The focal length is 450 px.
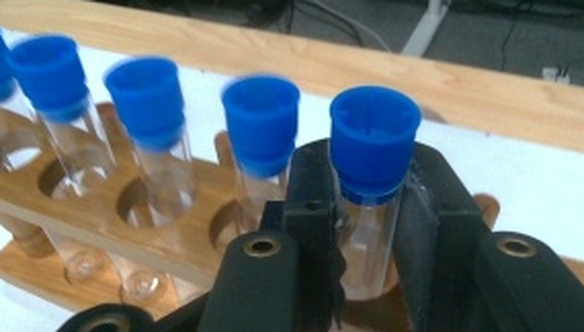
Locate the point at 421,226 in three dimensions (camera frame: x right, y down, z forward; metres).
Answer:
(0.022, 0.010, 0.076)

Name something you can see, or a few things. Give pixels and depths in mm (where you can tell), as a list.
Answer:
- wooden rack (17, 181): 140 mm
- blue-capped tube (371, 191): 71 mm
- clear test tube (367, 218)

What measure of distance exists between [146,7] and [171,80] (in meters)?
1.532

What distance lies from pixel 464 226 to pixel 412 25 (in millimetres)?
1650

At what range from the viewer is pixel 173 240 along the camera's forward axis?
0.119 m

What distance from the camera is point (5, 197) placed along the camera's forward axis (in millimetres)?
137

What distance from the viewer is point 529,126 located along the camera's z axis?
289 millimetres

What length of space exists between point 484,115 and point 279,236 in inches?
10.64

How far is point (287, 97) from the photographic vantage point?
0.287 ft

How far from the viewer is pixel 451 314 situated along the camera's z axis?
0.248 feet

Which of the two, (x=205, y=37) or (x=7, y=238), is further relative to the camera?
(x=205, y=37)

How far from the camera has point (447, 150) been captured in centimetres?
25.3

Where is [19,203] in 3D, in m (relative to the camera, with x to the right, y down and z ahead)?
(-0.079, 0.011, 0.135)

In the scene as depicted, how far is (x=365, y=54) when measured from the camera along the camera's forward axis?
36.5 cm

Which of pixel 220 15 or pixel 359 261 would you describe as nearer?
pixel 359 261

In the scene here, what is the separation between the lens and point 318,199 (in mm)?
76

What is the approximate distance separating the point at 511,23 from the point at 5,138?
5.622 ft

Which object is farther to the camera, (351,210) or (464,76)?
(464,76)
